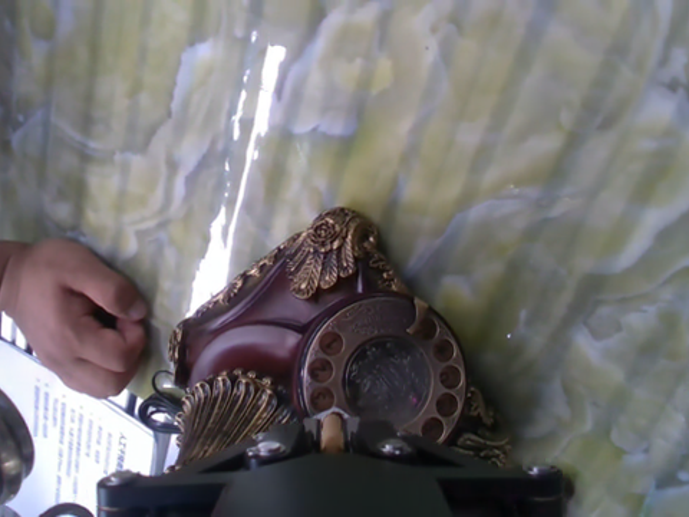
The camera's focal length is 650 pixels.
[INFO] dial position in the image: x=385, y=376
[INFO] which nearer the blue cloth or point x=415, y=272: not in frame
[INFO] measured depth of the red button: not in the image
